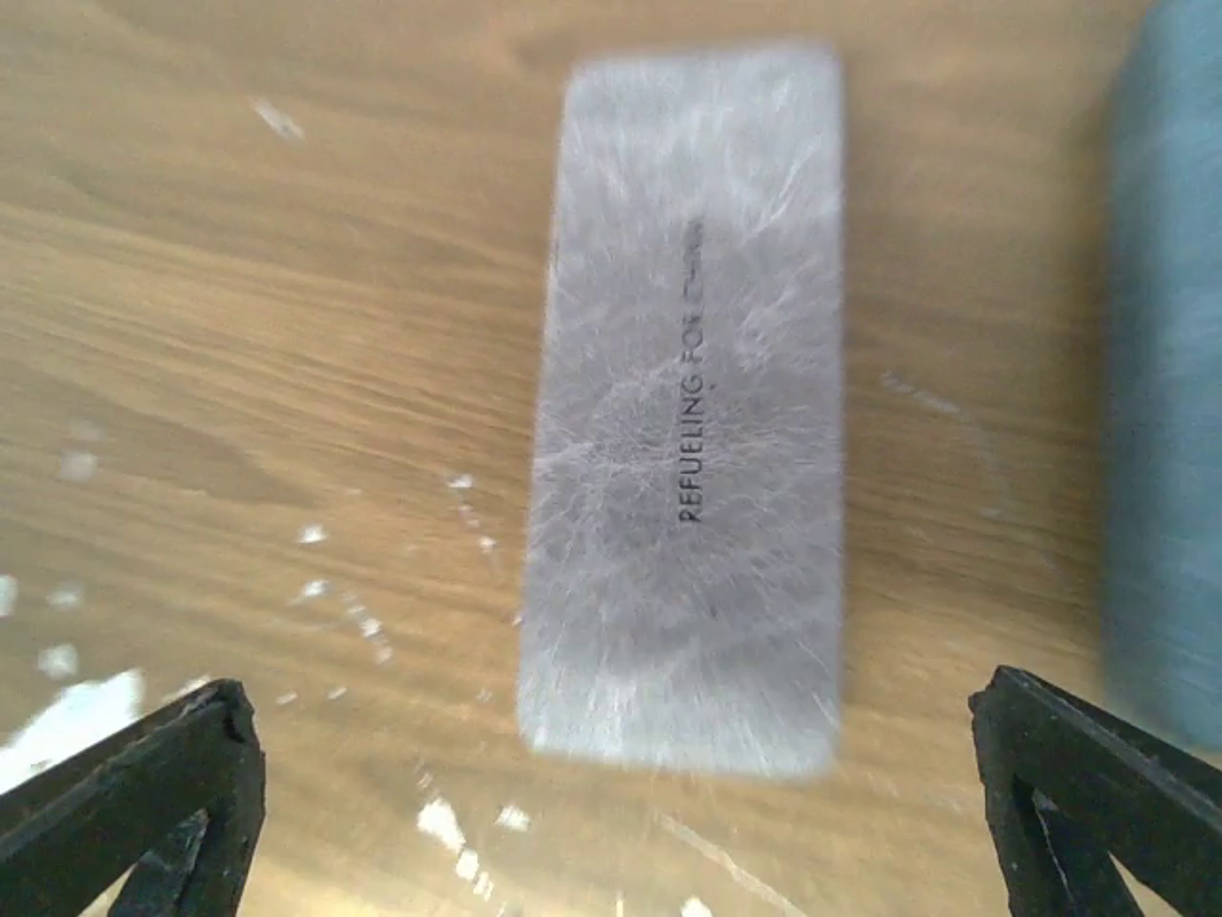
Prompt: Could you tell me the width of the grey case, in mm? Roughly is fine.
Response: 65

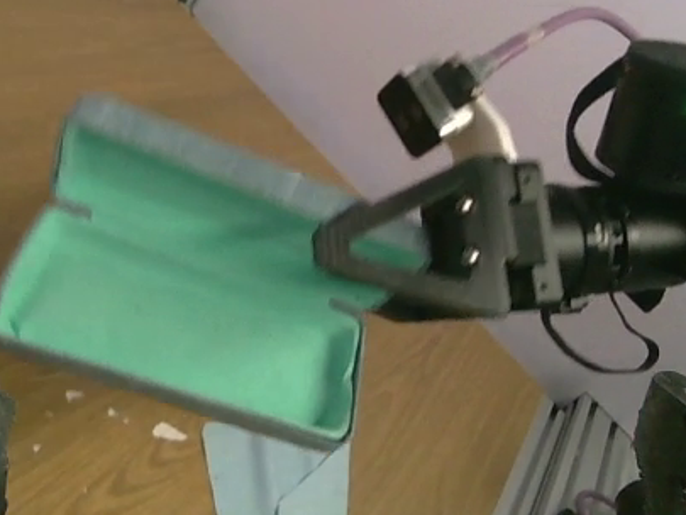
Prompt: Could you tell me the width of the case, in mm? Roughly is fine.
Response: 108

